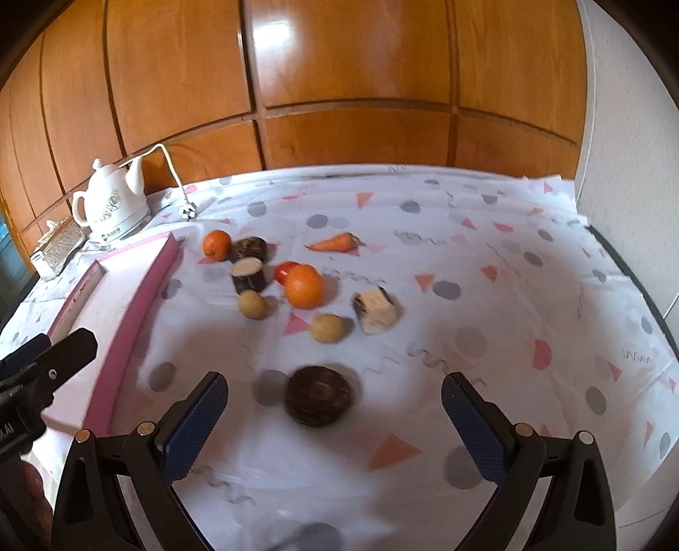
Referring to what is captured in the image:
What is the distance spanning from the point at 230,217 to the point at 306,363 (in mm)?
292

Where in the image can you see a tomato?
(285,271)

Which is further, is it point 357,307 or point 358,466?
point 357,307

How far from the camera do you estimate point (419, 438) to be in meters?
0.143

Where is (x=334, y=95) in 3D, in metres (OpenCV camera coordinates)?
(0.002, -0.369, 0.376)

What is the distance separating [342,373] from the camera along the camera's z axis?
18.6 cm

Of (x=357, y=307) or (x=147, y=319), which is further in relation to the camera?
(x=147, y=319)

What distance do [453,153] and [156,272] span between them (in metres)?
0.556

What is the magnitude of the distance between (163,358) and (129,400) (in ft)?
0.175

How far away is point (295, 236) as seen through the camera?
334 mm

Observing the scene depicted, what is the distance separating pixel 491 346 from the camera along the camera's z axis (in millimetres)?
188

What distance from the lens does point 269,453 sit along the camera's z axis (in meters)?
0.141

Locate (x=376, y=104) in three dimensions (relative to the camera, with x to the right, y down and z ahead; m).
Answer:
(0.081, -0.356, 0.386)

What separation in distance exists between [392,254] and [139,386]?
295mm

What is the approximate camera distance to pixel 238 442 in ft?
0.479

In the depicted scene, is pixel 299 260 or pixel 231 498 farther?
pixel 299 260

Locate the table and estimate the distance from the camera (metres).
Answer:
(509, 263), 0.267 metres

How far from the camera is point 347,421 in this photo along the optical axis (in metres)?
0.157

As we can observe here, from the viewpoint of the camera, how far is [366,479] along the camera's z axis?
0.127 meters
